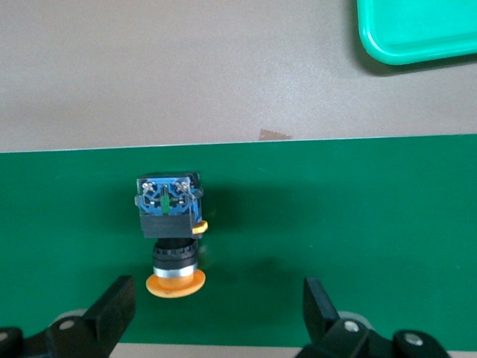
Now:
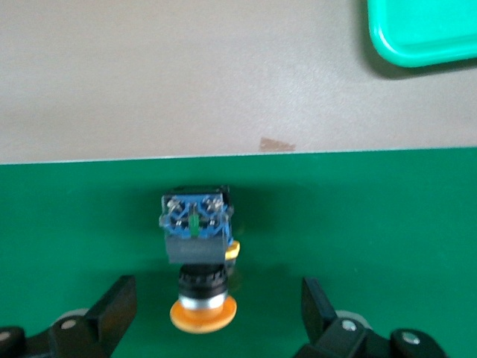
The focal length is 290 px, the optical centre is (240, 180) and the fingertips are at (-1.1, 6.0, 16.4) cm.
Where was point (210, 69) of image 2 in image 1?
[213, 66]
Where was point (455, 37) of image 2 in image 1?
[435, 38]
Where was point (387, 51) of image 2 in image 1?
[375, 50]
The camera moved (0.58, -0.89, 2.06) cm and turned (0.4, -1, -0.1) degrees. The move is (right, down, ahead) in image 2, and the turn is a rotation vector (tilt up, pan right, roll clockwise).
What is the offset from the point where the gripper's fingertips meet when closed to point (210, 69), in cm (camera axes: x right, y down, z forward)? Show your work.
Same point in image 1: (213, 66)
Lens distortion: small
With the camera's turn undone = (213, 66) rotated by (-0.4, 1, 0.1) degrees = (218, 68)
Disparity in x = 218 - 210 = 8 px, too small to triangulate
Estimated depth ~ 23.9 cm
Right of the camera = (x - centre x) * depth / focal length = (210 - 240) * 23.9 / 290 = -2.5 cm
Down from the camera = (y - centre y) * depth / focal length = (69 - 180) * 23.9 / 290 = -9.1 cm
From the fingertips = (right, down, depth) - fingertips = (-2.5, -9.1, 23.9) - (-1.1, 6.0, 16.4) = (-1.4, -15.1, 7.5) cm
Would the fingertips close on that exact spot? no
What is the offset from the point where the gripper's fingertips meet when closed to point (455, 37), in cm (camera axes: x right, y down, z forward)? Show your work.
Same point in image 1: (435, 38)
Lens distortion: small, but there's too little parallax to triangulate reliably
Estimated depth ~ 21.5 cm
Right of the camera ~ 16.1 cm
Down from the camera ~ -10.7 cm
From the fingertips = (right, down, depth) - fingertips = (16.1, -10.7, 21.5) - (-1.1, 6.0, 16.4) = (17.2, -16.7, 5.1) cm
Would the fingertips close on that exact spot? no
